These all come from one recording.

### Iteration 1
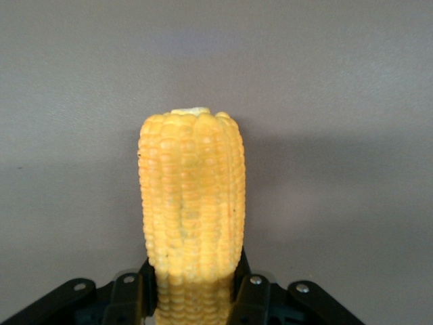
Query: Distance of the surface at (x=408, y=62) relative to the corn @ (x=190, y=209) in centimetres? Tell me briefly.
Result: Around 14.8 cm.
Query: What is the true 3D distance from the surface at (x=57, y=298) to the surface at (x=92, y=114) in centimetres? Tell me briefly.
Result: Approximately 9.7 cm.

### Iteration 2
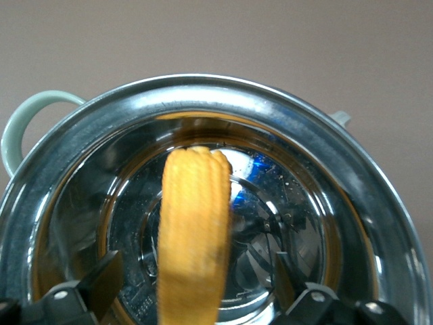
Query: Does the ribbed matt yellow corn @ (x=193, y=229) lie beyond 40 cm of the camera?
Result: nope
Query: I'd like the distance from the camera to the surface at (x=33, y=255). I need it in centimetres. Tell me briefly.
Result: 15.0 cm, roughly.
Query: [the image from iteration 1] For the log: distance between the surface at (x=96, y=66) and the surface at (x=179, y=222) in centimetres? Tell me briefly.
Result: Looks like 10.4 cm.
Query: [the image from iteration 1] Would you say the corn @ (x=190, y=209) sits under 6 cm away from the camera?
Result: nope
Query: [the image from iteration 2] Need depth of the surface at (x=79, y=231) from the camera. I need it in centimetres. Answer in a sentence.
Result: The depth is 17.8 cm.
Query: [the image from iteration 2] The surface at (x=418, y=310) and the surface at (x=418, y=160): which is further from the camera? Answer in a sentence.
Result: My answer is the surface at (x=418, y=160).
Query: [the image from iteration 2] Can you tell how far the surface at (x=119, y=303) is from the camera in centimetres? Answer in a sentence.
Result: I'd estimate 19.8 cm.
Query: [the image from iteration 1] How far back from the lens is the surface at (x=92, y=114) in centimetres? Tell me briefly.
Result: About 15.2 cm.
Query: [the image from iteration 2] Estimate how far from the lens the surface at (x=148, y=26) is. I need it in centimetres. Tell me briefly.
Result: Maybe 29.0 cm.
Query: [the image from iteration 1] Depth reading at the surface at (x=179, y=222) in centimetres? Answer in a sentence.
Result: It's 11.2 cm away.
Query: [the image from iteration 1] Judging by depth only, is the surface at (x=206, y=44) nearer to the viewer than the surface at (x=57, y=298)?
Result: nope
